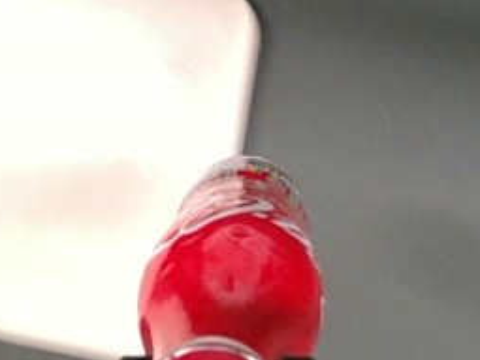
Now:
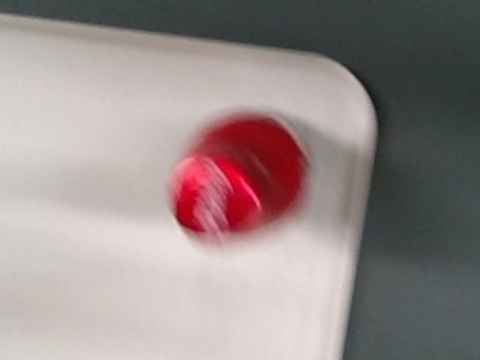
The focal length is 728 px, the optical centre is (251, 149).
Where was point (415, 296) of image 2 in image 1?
[305, 186]
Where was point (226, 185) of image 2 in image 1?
moved
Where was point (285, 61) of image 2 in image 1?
out of view
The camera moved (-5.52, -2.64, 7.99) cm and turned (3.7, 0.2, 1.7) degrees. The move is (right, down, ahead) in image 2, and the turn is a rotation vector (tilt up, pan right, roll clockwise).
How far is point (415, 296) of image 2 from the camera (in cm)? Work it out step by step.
In image 1: (305, 186)
Lens distortion: small
Corrected for the turn = (305, 186) rotated by (-3.7, -0.2, -1.7) degrees = (305, 232)
Shift in x = 305 - 415 = -110 px
Pixels from centre = 305 - 251 = 54 px
Depth = (focal length × move right - pixels from centre × move ahead) / shift = (728 × (-5.52) - 54 × 7.99) / (-110) = (-4018.56 - 431.46) / (-110) = -4450.02 / (-110) = 40.5 cm
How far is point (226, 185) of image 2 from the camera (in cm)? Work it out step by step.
In image 1: it moved, so can't triangulate
Estimated depth ≈ 30.6 cm
